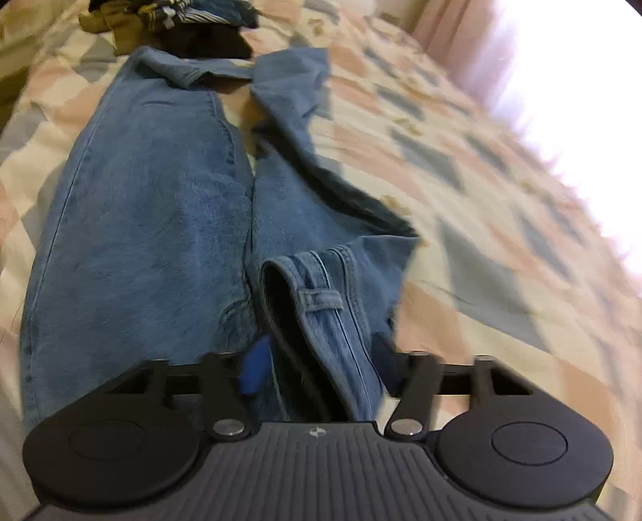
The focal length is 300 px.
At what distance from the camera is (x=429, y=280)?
0.310 meters

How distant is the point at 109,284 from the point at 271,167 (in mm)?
205

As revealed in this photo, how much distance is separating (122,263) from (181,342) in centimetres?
8.4

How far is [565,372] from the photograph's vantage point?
0.250m

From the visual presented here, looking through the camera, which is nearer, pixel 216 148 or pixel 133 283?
pixel 133 283

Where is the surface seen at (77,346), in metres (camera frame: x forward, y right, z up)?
(0.157, -0.174, -0.053)

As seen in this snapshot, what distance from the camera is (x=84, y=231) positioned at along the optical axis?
20.3cm

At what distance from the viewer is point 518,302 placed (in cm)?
31.1

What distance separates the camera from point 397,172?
41.0 centimetres

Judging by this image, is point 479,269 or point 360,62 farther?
point 360,62

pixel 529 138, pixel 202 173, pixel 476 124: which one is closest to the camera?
pixel 202 173

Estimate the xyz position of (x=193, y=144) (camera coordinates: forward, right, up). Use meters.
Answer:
(0.310, -0.152, 0.153)

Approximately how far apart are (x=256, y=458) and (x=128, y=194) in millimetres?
279

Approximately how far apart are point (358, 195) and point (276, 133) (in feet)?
0.469

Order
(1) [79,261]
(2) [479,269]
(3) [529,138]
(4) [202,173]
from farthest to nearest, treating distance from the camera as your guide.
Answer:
(3) [529,138] > (2) [479,269] > (4) [202,173] > (1) [79,261]

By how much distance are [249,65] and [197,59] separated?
0.404 ft

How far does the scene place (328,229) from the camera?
283 mm

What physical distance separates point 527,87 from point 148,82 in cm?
168.2

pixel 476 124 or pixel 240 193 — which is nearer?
pixel 240 193

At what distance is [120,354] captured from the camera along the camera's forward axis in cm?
16.5

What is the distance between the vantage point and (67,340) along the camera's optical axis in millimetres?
156

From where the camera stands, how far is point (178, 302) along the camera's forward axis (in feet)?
0.644

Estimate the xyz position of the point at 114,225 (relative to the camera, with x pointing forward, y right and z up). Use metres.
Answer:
(0.214, -0.180, 0.042)
